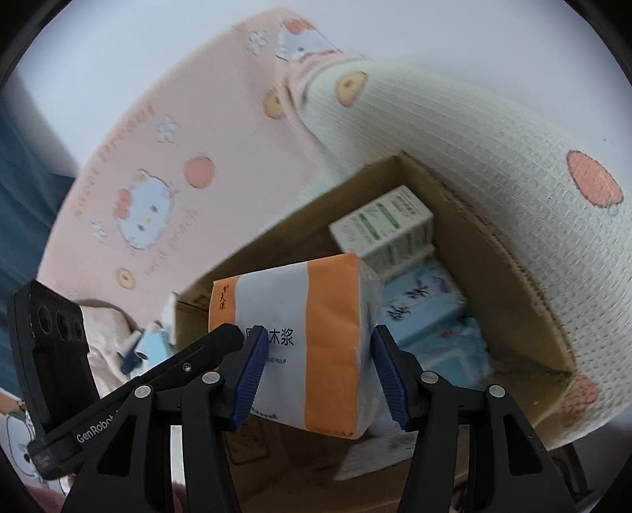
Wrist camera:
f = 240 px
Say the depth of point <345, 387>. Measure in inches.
Maybe 4.0 inches.
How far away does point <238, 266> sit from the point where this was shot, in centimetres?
The depth is 25.0 centimetres.
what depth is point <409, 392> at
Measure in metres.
0.070 metres from the camera.
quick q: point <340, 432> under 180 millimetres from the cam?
yes
